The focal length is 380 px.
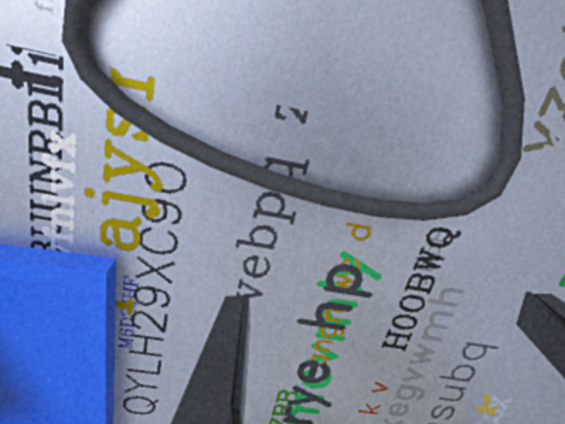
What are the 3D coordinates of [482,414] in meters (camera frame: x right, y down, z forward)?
(0.101, 0.103, 0.195)

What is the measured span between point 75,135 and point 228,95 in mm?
55

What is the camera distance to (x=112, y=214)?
0.142m

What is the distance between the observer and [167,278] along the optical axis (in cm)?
15.5

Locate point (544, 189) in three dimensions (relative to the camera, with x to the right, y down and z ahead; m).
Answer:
(0.101, -0.009, 0.145)

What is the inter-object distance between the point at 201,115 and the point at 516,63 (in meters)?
0.105

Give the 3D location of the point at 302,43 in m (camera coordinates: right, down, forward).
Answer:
(0.006, -0.055, 0.121)

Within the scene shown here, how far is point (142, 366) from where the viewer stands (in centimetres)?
17.3

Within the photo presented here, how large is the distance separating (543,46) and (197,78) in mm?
116

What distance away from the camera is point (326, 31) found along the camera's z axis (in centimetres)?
12.0

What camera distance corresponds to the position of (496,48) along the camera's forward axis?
0.391 ft

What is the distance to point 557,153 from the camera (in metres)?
0.140

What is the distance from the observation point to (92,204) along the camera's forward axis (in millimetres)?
140

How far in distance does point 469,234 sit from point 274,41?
106mm

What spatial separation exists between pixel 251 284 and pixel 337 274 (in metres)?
0.036

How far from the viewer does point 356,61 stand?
0.406 ft

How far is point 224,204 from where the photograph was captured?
0.468 feet
